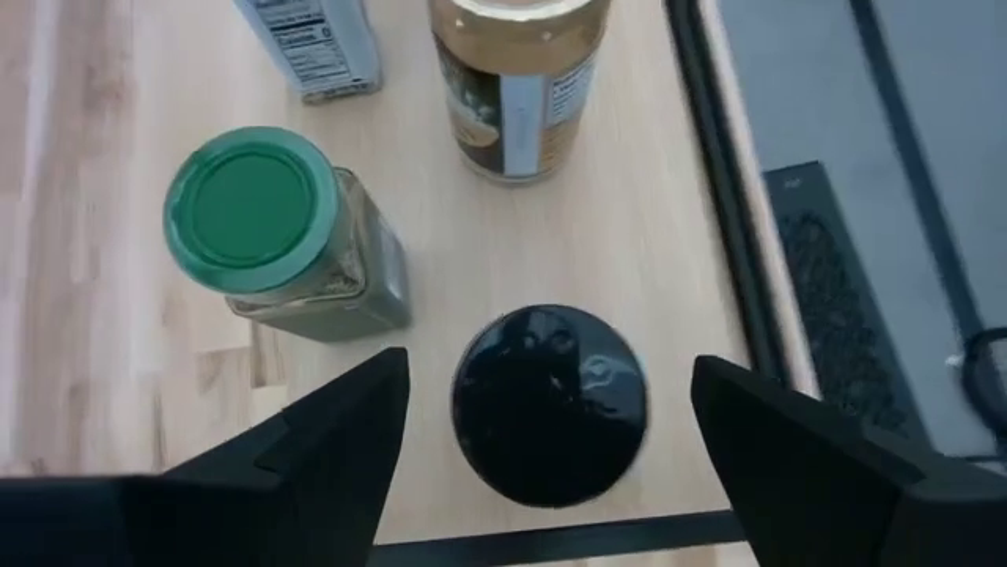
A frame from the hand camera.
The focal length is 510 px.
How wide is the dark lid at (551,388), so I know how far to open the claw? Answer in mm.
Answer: around 41 millimetres
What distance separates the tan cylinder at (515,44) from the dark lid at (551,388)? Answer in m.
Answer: around 0.095 metres
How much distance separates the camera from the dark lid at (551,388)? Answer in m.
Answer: around 0.109 metres
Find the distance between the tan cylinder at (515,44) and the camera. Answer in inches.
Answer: around 5.6 inches
